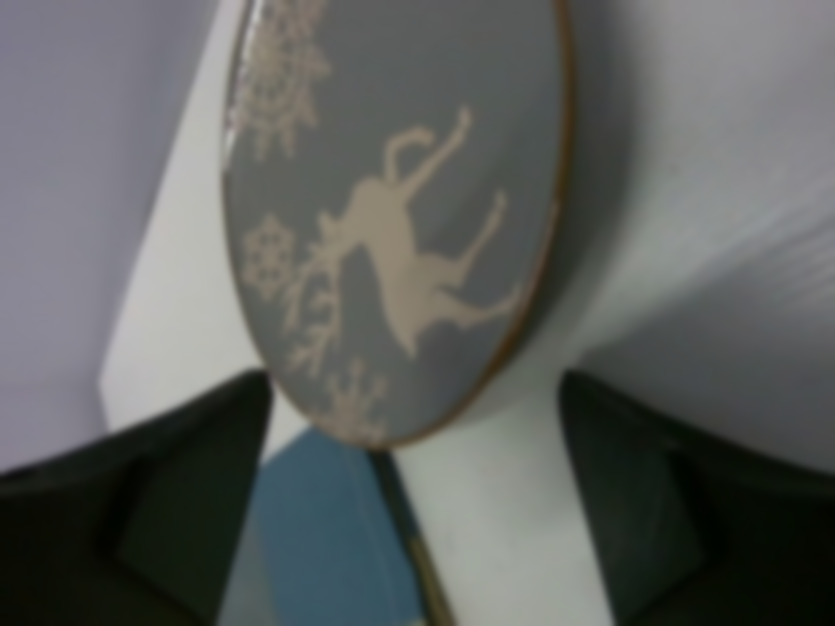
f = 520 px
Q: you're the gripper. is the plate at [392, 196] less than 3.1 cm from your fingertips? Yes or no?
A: No
